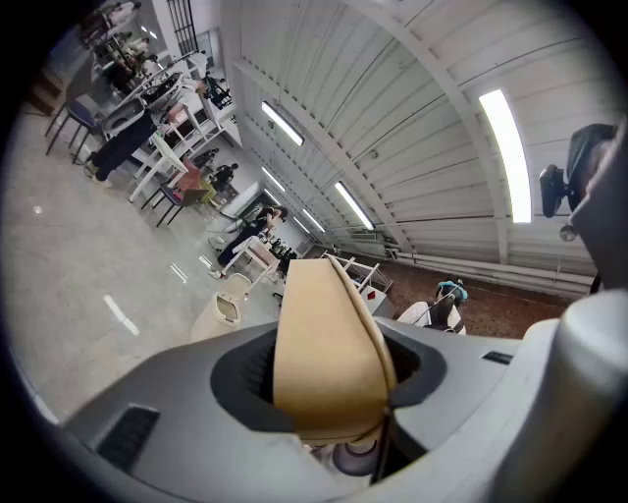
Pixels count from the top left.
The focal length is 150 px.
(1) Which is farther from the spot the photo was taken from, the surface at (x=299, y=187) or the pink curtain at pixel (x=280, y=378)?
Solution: I don't see a pink curtain.
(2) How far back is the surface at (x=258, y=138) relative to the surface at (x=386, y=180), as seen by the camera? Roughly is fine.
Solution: around 5 ft
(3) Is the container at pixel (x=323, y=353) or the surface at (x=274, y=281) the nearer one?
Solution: the container at pixel (x=323, y=353)
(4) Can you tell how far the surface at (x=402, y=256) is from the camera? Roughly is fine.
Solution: around 10 ft
